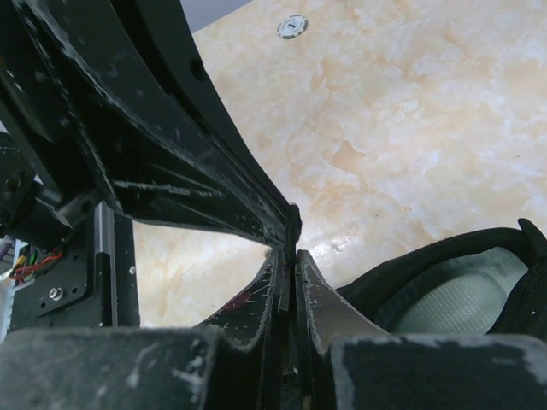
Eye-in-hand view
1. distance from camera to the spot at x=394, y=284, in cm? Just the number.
20.3
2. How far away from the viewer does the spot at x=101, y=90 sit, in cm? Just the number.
11.8
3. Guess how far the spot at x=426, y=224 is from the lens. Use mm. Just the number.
294
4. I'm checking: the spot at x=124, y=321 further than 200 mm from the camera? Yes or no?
yes
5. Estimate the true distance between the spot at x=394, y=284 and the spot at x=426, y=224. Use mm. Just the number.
111
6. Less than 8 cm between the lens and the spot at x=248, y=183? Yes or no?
no
